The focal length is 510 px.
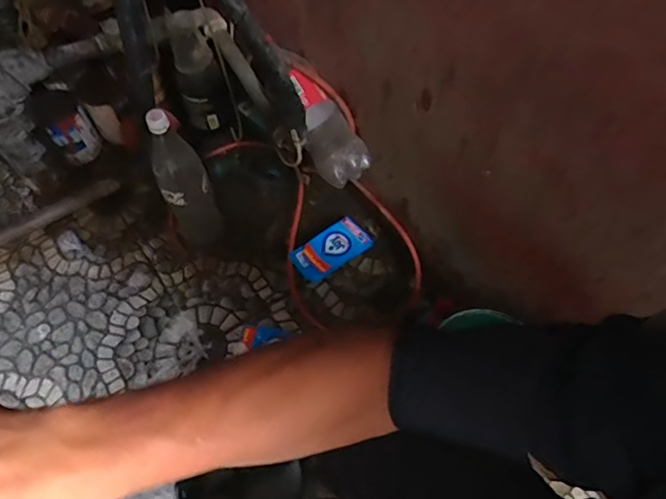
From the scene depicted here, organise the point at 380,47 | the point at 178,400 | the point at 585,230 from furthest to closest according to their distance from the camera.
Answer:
the point at 380,47 → the point at 585,230 → the point at 178,400

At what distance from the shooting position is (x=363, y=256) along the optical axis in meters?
1.008

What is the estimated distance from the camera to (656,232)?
0.485 meters

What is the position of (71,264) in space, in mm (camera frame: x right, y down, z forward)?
(-515, 29, 1016)

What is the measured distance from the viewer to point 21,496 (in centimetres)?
24.5

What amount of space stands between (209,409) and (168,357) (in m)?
0.668

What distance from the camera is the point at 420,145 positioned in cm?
76.2

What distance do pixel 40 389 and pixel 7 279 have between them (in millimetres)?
242

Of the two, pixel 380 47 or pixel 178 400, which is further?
pixel 380 47

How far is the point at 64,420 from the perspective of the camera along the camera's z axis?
26.9 centimetres

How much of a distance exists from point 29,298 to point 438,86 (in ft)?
2.743

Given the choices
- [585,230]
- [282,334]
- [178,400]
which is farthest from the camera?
[282,334]

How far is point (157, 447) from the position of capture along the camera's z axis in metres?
0.279

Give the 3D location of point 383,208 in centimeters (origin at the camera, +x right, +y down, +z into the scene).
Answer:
(9.5, -7.8, 97.7)

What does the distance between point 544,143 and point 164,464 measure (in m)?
0.466

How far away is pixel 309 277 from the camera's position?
0.955m

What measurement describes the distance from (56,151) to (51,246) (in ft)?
0.641

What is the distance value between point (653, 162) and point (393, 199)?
0.507 metres

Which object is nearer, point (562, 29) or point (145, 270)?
point (562, 29)

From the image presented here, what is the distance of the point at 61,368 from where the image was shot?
909 millimetres

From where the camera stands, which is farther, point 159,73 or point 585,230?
point 159,73

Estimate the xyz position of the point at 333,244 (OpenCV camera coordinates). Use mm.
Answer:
(1, -10, 993)

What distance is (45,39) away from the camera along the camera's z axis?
3.097 ft
